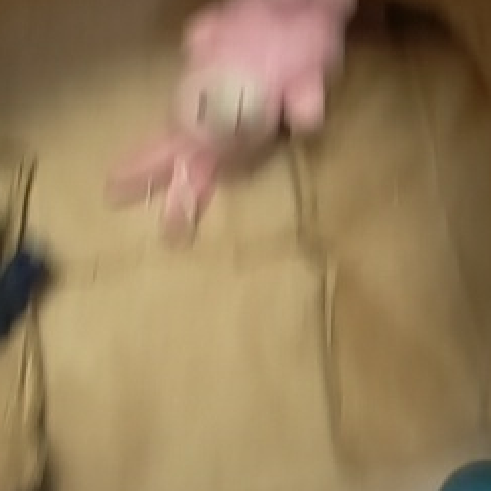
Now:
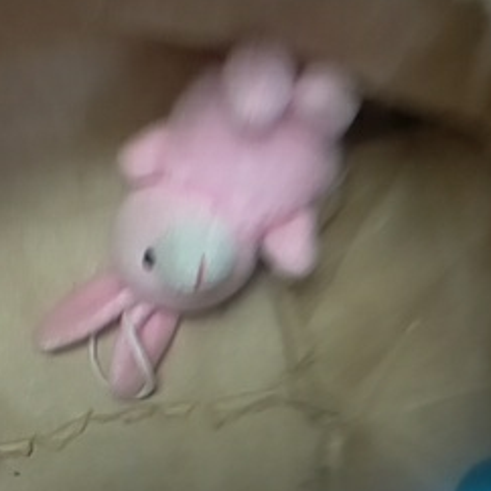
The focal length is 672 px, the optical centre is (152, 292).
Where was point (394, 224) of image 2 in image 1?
[384, 105]
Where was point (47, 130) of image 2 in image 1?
[125, 22]
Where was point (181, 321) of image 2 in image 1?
[218, 173]
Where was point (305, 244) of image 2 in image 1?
[316, 99]
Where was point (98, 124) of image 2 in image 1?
[163, 20]
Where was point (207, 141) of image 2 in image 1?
[249, 17]
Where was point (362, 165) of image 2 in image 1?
[361, 61]
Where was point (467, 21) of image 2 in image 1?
out of view
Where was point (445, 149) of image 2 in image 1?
[425, 51]
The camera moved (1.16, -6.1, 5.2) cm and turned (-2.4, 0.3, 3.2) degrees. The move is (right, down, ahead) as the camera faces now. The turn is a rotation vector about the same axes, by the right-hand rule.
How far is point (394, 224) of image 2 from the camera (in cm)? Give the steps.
In image 1: (384, 105)
Lens distortion: small
Without the rotation = (384, 105) rotated by (2.4, -0.3, -3.2) degrees = (371, 62)
Parallax in y = 62 - 224 = -162 px
Pixels from centre = 62 - 292 = -230 px
Depth = (focal length · move down - pixels from centre · move ahead) / parallax = (672 · (-6.1) - (-230) · 5.2) / (-162) = (-4099.2 - (-1196)) / (-162) = -2903.2 / (-162) = 17.9 cm
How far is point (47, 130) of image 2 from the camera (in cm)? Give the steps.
In image 1: (125, 22)
Lens distortion: small
Without the rotation = (125, 22) rotated by (2.4, -0.3, -3.2) degrees = (105, -9)
Parallax in y = -9 - 130 = -139 px
Pixels from centre = -9 - 292 = -301 px
Depth = (focal length · move down - pixels from centre · move ahead) / parallax = (672 · (-6.1) - (-301) · 5.2) / (-139) = (-4099.2 - (-1565.2)) / (-139) = -2534 / (-139) = 18.2 cm
